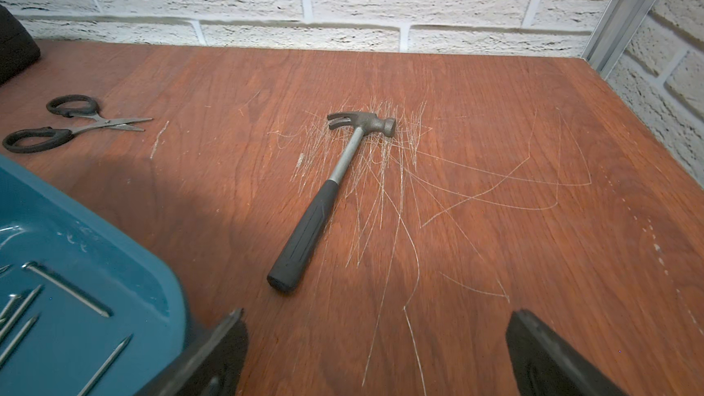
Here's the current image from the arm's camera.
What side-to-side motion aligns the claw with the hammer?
5.6 cm left
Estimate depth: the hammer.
~16.8 cm
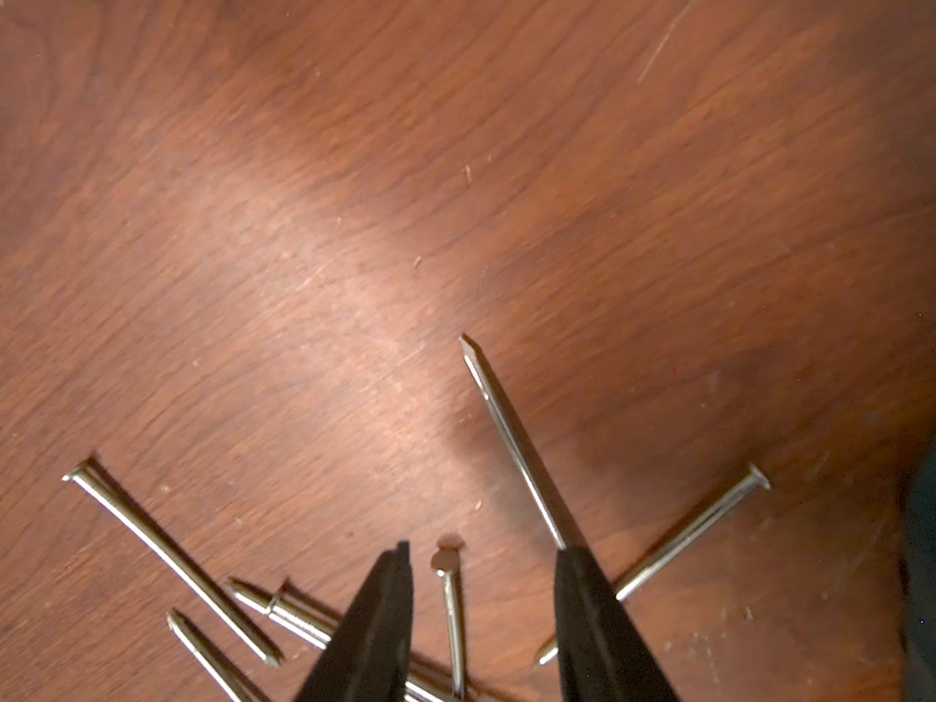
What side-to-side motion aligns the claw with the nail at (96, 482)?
10.5 cm left
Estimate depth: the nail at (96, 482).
~13.0 cm
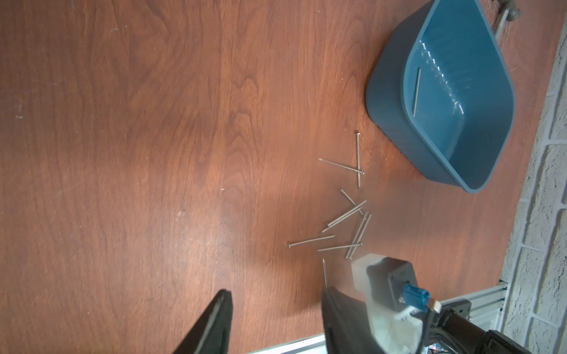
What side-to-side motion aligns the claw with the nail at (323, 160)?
5.6 cm right
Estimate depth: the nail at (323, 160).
~25.6 cm
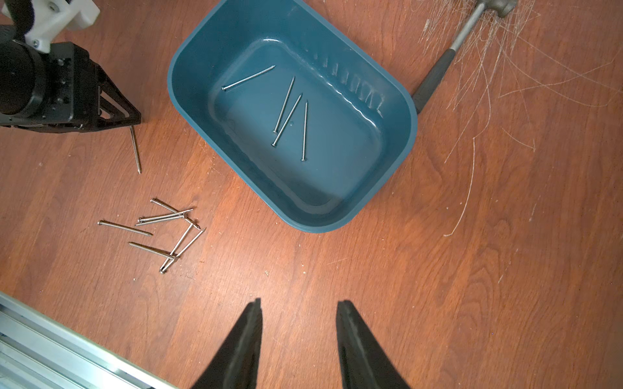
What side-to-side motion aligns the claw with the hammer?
15.0 cm right
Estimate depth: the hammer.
~25.6 cm
